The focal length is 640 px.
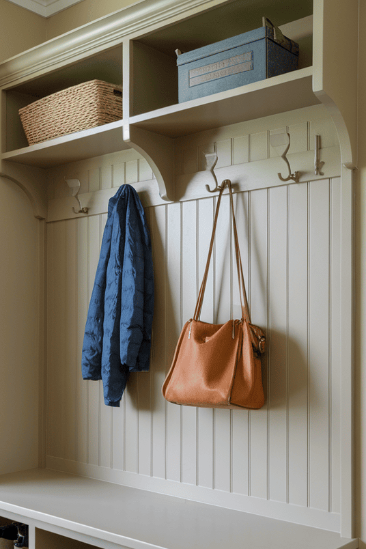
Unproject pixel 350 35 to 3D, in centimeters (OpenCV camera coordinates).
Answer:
(49, -70, 198)

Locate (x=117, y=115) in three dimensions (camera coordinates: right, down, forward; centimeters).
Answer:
(-24, -58, 241)

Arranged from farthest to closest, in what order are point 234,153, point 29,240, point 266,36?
1. point 29,240
2. point 234,153
3. point 266,36

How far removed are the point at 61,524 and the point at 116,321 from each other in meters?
0.73

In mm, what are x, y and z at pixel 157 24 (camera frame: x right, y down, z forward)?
(-86, -819, 2179)

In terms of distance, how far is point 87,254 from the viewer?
2720 millimetres

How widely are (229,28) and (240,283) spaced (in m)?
0.84

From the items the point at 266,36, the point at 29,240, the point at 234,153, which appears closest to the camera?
the point at 266,36

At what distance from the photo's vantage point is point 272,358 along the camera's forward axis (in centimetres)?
212

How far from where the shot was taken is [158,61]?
2.37 m

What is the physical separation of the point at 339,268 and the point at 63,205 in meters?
1.31

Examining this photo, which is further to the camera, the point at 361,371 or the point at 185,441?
the point at 185,441

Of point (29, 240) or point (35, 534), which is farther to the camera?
point (29, 240)

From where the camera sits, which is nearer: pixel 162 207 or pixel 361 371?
pixel 361 371

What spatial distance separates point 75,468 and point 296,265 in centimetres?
132

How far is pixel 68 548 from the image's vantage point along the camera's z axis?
2.26 m

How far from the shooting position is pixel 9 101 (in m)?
2.77

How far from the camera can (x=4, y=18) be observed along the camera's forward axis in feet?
9.15

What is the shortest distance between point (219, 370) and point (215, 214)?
1.82ft

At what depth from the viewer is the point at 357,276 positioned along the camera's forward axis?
6.47 ft

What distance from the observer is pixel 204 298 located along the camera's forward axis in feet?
7.55

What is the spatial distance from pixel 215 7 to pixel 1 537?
202cm

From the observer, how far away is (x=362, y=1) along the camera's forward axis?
2027 mm
